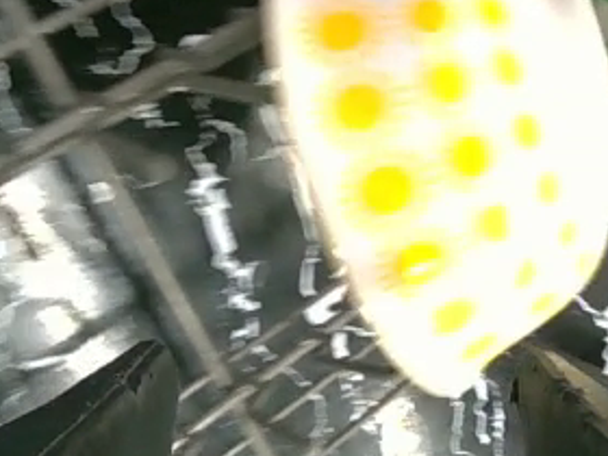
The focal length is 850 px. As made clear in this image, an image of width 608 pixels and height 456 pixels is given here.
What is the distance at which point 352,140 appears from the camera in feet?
0.53

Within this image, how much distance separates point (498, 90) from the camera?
0.531 ft

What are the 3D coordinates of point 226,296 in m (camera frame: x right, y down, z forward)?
(-0.028, 0.025, 0.313)

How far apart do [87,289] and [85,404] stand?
0.600ft

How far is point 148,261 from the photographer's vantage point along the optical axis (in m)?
0.29

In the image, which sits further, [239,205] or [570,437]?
[239,205]

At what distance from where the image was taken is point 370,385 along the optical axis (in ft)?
1.18

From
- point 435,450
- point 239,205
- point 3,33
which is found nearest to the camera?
point 3,33

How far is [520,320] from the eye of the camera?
182 mm

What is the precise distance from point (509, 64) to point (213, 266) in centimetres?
16.8

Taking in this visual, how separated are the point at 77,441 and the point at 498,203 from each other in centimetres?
9.7

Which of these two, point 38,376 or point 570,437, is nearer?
point 570,437

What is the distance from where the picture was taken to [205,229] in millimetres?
303

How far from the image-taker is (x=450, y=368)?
0.18m

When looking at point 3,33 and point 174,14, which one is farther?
point 174,14

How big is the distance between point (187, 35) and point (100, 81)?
0.03 metres

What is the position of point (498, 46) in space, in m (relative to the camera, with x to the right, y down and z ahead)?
(0.038, -0.035, 0.164)

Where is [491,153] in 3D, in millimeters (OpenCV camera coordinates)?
(36, -14, 161)

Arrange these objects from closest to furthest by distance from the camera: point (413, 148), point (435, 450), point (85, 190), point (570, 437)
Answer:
1. point (570, 437)
2. point (413, 148)
3. point (85, 190)
4. point (435, 450)

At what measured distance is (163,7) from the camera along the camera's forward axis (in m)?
0.28

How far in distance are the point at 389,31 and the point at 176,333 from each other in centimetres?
17.3

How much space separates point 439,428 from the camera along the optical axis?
15.32 inches
